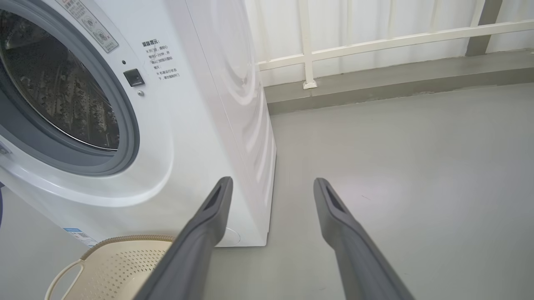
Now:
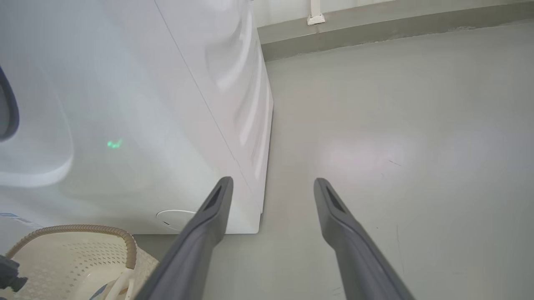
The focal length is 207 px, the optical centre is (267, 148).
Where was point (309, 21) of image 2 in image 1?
[304, 86]
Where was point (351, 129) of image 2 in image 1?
[334, 172]
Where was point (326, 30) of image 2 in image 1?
[318, 94]
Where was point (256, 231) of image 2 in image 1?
[264, 244]
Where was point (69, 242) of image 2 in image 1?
[127, 250]
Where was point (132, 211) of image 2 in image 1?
[179, 226]
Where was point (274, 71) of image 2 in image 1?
[277, 124]
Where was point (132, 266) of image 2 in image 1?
hidden
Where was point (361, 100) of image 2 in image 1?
[343, 150]
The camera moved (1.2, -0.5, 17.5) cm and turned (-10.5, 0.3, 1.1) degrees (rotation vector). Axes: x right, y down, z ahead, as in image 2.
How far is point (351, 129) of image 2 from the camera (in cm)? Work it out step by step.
Same point in image 1: (334, 172)
Lens distortion: small
With the camera's turn undone = (334, 172) rotated by (10.5, -0.3, -1.1) degrees = (333, 133)
Parallax in x = 333 - 351 = -18 px
Pixels from centre = 333 - 267 = 66 px
Depth = (focal length · move right - pixels from centre · move ahead) / parallax = (207 · 1.2 - 66 · 17.5) / (-18) = (248.4 - 1155) / (-18) = -906.6 / (-18) = 50.4 cm
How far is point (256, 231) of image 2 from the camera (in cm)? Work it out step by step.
Same point in image 1: (264, 244)
Lens distortion: small
With the camera's turn undone = (264, 244) rotated by (10.5, -0.3, -1.1) degrees = (265, 201)
Parallax in y = 201 - 231 = -30 px
Pixels from centre = 201 - 148 = 53 px
Depth = (focal length · move down - pixels from centre · move ahead) / parallax = (207 · (-0.5) - 53 · 17.5) / (-30) = (-103.5 - 927.5) / (-30) = -1031 / (-30) = 34.4 cm
